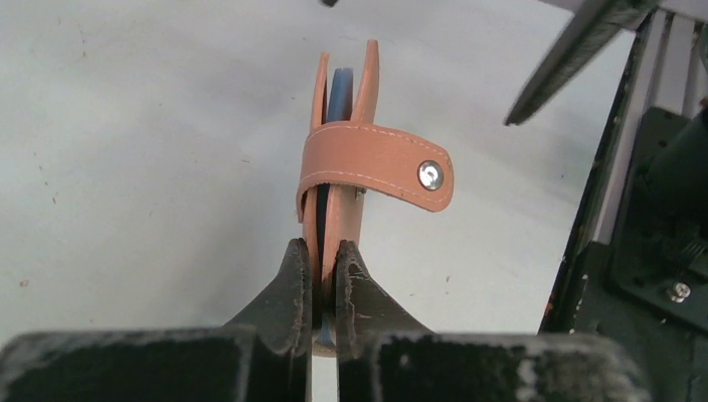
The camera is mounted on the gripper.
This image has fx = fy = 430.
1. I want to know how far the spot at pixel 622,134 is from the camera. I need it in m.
0.358 m
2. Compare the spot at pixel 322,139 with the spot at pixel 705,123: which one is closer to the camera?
the spot at pixel 322,139
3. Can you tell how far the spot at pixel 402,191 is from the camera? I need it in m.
0.129 m
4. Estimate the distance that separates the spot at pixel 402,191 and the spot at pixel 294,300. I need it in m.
0.053 m
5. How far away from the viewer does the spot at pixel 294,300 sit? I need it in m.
0.091 m
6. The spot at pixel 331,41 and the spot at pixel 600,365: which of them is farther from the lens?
the spot at pixel 331,41
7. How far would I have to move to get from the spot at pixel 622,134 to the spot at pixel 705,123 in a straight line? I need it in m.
0.096 m
